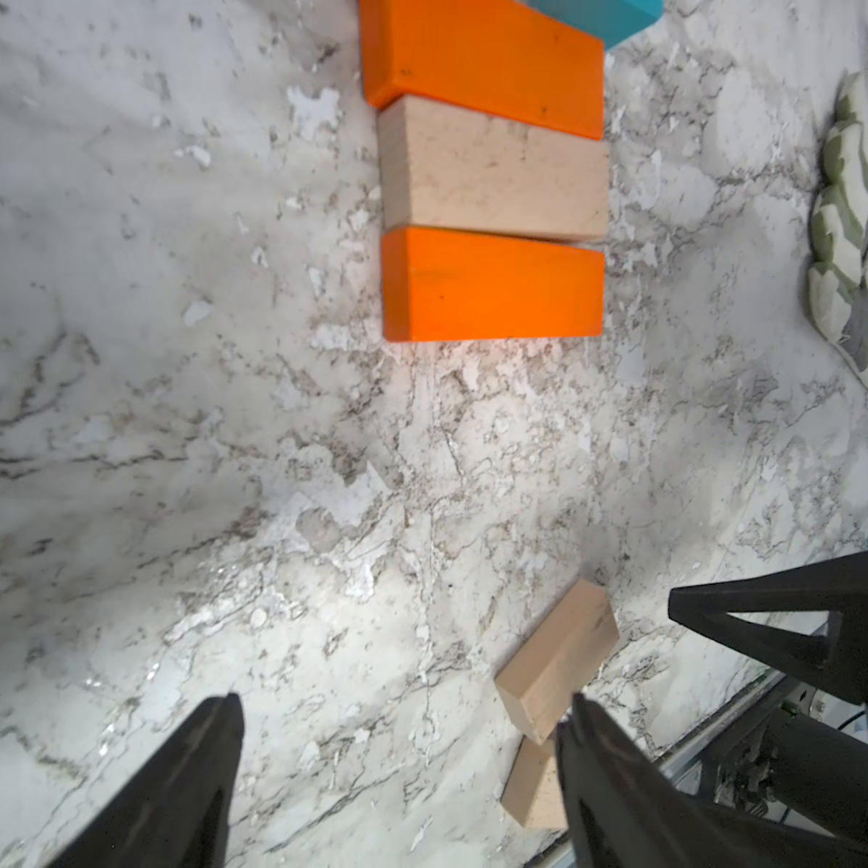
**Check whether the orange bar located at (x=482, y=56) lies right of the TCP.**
Yes

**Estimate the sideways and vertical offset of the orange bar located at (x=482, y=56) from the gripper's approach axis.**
2.5 cm to the right, then 11.7 cm up

